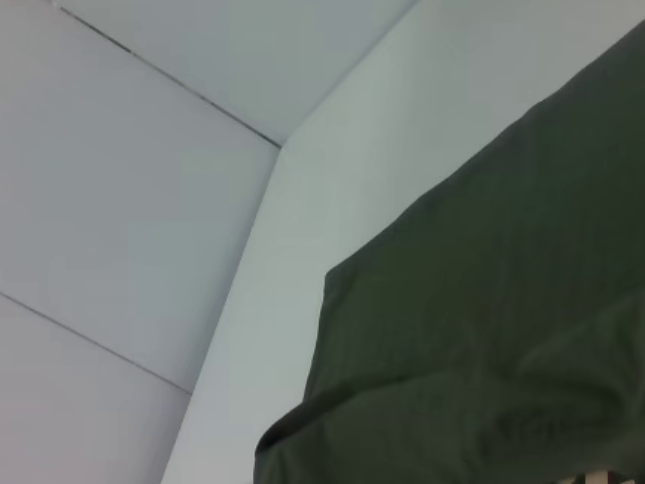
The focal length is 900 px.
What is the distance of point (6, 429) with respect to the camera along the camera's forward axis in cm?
92.1

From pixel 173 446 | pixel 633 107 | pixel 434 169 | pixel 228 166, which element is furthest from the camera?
pixel 228 166

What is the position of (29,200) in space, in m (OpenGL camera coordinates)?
(-0.336, 0.048, -1.022)

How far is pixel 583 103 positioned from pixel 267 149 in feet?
2.267

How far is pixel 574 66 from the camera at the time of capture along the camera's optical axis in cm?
63.8

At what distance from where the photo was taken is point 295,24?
1.115 m

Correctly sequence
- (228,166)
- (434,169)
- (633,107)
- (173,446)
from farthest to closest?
(228,166) > (173,446) > (434,169) > (633,107)

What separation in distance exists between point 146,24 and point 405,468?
770 millimetres

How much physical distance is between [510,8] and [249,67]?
45.1 cm

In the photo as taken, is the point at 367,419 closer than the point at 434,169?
Yes

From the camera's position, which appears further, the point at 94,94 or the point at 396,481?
the point at 94,94

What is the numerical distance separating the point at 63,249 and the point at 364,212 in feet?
1.246

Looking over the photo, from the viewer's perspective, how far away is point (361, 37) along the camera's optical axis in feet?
3.675

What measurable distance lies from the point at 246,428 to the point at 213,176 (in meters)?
0.442

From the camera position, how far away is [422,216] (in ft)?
2.374

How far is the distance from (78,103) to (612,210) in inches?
30.41

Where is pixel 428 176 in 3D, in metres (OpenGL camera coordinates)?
(0.089, 0.055, -0.763)

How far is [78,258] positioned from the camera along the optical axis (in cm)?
103.2

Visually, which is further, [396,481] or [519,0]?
[519,0]

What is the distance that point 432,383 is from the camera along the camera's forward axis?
1.875ft

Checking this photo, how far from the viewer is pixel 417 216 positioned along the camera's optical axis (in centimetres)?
73.2

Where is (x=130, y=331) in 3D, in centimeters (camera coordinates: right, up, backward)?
(-22.1, -10.3, -103.6)

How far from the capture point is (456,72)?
32.79 inches
